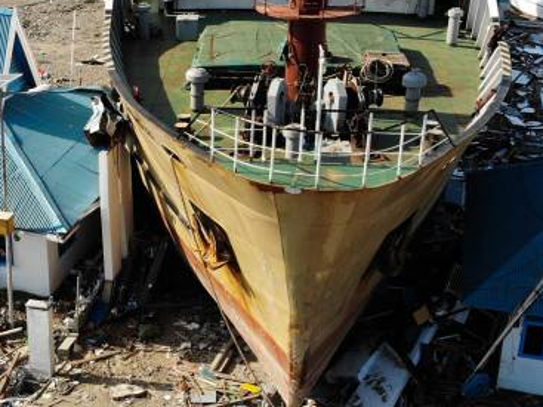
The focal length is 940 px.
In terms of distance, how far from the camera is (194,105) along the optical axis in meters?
17.6

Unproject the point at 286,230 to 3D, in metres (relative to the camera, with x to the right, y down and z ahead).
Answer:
(0.21, 0.41, 14.18)

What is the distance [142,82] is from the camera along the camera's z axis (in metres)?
19.9

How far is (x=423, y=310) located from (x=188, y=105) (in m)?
6.10

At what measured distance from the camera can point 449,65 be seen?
21.1 m

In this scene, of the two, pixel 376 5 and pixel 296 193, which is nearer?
pixel 296 193

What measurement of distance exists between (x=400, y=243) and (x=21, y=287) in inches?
325

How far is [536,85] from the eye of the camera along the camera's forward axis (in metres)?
34.1

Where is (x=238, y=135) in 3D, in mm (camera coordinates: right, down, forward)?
(-573, -1162, 16228)

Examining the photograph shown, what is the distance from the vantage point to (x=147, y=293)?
1977 cm

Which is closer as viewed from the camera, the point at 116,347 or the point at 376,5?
the point at 116,347

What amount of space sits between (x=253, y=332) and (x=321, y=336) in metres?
1.63

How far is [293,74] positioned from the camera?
17.5m

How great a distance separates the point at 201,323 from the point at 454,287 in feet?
17.0

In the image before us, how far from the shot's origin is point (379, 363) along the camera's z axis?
17.0 metres

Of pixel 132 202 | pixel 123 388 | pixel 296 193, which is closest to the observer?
pixel 296 193

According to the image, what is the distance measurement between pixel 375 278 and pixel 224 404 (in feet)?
11.7

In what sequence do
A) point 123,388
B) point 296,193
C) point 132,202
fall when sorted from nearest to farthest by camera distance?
1. point 296,193
2. point 123,388
3. point 132,202

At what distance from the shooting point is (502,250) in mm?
17994

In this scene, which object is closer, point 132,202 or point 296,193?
point 296,193

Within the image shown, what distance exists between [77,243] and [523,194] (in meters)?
9.56

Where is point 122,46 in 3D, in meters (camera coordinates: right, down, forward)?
(-3.46, -3.60, 21.67)

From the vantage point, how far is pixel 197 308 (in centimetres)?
1985
